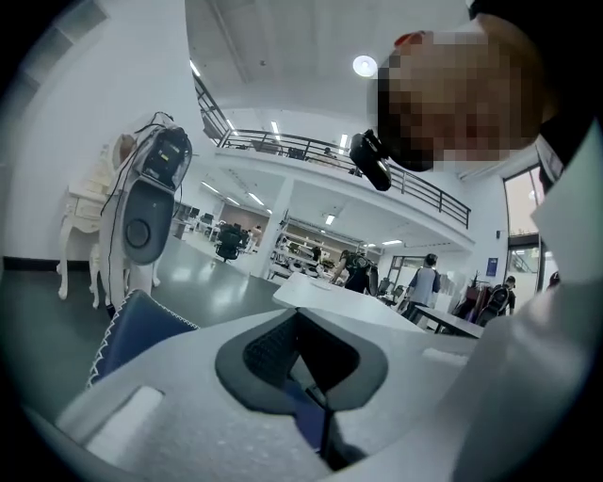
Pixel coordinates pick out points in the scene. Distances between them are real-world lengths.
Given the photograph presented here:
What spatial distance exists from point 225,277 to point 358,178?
3446mm

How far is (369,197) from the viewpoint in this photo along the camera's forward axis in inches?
117.00

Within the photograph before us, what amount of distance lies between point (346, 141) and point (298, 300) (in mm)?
6670

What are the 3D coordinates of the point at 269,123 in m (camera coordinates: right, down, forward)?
(-1.344, -5.283, 5.420)

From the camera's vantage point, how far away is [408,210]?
9.377 feet

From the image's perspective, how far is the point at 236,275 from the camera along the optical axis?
2.731 meters

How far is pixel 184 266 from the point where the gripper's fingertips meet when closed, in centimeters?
281.0

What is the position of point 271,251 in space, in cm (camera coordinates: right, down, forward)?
(-63.1, 30.5, 321.9)

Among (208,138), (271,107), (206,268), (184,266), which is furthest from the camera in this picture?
(271,107)

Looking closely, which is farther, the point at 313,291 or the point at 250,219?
the point at 250,219

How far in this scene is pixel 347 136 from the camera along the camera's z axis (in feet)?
15.856

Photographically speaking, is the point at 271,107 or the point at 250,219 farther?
the point at 250,219

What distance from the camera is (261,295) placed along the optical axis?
2263 millimetres

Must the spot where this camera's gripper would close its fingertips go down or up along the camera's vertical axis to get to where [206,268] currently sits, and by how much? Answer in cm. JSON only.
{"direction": "down", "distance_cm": 53.0}

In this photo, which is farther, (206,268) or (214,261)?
(214,261)

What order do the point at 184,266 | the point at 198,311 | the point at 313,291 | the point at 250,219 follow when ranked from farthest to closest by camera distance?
the point at 250,219
the point at 184,266
the point at 198,311
the point at 313,291

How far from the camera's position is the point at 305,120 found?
15.768 ft

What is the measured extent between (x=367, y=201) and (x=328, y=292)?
9.268 ft

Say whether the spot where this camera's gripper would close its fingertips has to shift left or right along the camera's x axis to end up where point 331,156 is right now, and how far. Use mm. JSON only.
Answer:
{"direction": "right", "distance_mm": 823}

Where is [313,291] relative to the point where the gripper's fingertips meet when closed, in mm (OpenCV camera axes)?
(64, 219, 594)

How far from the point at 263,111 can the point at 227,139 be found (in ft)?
8.811

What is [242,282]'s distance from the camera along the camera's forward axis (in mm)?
2485

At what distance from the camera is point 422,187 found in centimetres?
310.6

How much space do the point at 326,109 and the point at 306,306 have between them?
16.768 feet

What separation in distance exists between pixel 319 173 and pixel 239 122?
19.940ft

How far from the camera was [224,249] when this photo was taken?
3794 millimetres

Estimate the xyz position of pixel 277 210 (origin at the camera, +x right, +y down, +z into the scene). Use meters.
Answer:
(-0.487, -0.632, 3.119)
